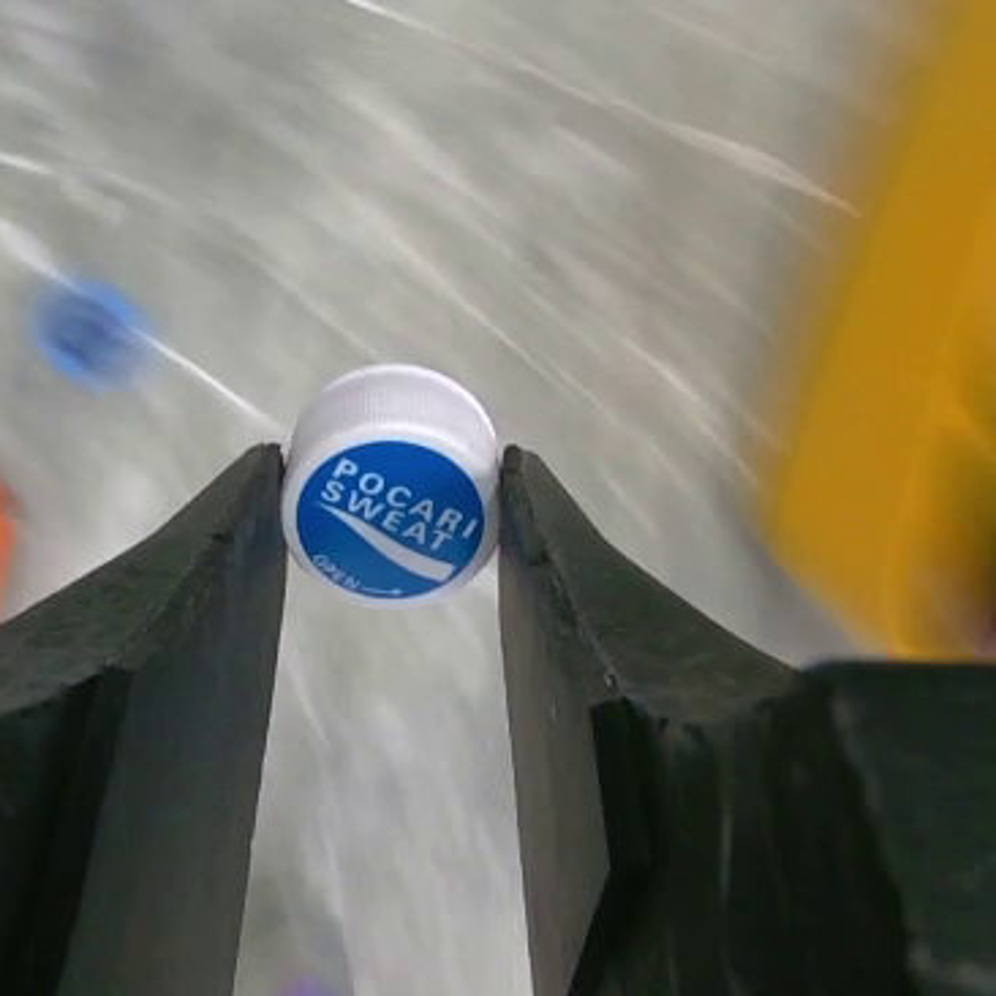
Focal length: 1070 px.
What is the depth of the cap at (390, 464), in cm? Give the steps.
Actual size ≈ 3.2 cm
Opposite edges: (390, 366), (390, 605)
Size in the image = 605 − 366 = 239 px
Depth = focal length × actual size / size in the image = 1070 × 3.2 / 239 = 14.3 cm
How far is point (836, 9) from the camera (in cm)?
40.0
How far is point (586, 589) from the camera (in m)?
0.09
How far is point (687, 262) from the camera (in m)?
0.41
